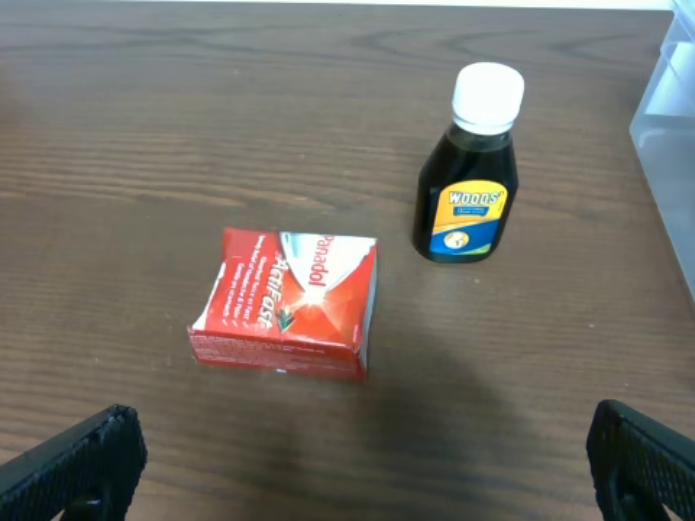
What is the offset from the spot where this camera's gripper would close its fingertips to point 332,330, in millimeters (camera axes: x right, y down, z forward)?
(-7, -2, 121)

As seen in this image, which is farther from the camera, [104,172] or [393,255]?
[104,172]

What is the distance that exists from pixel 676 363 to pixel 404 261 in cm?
15.2

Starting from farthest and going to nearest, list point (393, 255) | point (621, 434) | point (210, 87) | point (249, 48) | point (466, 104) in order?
point (249, 48) → point (210, 87) → point (393, 255) → point (466, 104) → point (621, 434)

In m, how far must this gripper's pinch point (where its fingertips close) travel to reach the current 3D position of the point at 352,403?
0.136

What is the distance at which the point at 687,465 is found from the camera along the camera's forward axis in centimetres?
6.7

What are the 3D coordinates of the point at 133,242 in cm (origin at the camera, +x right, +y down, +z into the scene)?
(-13.6, -1.1, 30.0)

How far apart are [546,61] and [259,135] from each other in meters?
0.285

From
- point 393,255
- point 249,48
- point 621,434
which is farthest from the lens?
point 249,48

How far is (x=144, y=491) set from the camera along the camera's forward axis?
0.202 metres

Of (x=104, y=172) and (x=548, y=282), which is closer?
(x=548, y=282)

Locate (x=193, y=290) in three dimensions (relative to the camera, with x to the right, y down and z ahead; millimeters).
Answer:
(-89, 17, 273)

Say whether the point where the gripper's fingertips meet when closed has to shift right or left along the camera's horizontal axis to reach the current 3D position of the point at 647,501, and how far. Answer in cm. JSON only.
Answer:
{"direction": "right", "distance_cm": 5.1}

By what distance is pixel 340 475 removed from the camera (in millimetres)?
205

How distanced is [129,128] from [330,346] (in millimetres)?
282

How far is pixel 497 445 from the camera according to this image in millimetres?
212

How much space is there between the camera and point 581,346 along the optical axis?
0.244 m

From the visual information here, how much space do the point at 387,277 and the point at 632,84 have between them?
0.320 m

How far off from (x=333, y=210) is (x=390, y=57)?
221 millimetres

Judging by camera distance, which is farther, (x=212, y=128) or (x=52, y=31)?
(x=52, y=31)

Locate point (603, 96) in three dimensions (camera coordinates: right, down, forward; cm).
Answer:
(22.3, -14.4, 40.5)

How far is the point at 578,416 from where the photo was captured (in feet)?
0.721

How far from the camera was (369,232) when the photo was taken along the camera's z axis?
0.302 m

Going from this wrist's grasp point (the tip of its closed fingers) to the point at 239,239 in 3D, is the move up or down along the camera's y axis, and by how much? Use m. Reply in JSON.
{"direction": "up", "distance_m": 0.045}

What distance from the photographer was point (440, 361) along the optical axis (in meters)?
0.240

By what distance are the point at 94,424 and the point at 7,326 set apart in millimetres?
229

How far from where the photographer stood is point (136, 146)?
1.204 ft
